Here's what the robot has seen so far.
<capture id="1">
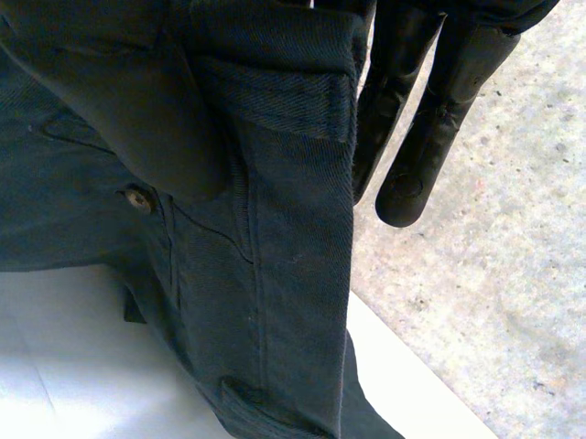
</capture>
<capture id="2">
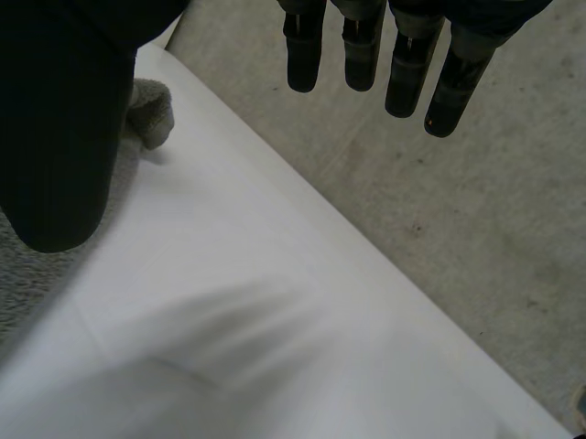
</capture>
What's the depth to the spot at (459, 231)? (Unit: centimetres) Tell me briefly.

59.9 centimeters, roughly.

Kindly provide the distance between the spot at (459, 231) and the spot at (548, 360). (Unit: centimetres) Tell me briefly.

About 22.8 centimeters apart.

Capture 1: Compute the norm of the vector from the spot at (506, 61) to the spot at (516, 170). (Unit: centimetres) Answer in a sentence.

It's about 18.1 centimeters.

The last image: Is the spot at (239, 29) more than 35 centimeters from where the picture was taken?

yes

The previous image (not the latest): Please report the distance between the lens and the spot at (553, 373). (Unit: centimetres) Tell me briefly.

53.3 centimeters or so.

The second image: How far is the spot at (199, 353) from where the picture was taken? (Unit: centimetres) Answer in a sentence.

Its depth is about 22.5 centimeters.

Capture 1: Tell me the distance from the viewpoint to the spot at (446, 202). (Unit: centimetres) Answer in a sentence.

It's 62.0 centimeters away.

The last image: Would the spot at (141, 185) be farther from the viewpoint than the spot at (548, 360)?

no

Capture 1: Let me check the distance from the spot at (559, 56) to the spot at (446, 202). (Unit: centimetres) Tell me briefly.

Around 27.6 centimeters, point to point.

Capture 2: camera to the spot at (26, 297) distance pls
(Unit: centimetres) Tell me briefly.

Roughly 18.4 centimeters.

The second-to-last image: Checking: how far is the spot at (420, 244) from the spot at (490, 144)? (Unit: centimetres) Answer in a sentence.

That's roughly 20.1 centimeters.

